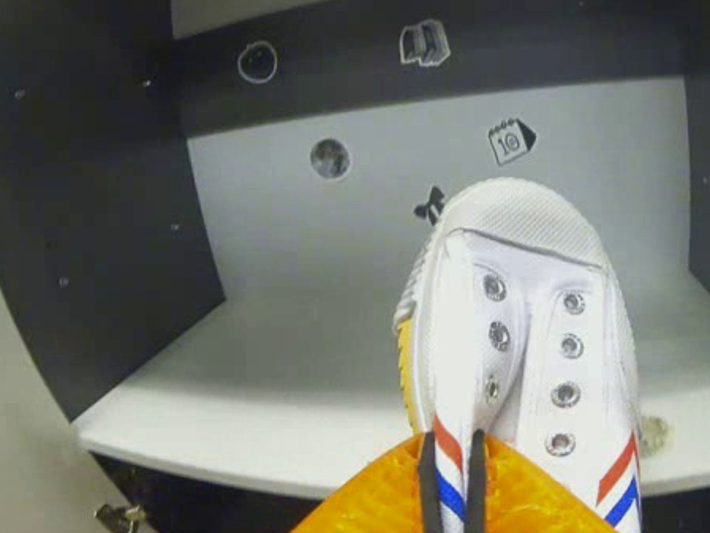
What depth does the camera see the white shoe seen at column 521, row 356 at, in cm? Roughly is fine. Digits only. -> 15
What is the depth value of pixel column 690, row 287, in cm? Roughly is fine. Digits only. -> 38
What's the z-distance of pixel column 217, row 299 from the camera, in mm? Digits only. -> 542
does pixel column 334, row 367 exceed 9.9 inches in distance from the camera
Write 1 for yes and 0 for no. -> 1
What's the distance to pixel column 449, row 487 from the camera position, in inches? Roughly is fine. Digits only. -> 5
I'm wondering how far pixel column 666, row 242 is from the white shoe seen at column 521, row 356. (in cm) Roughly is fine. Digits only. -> 35
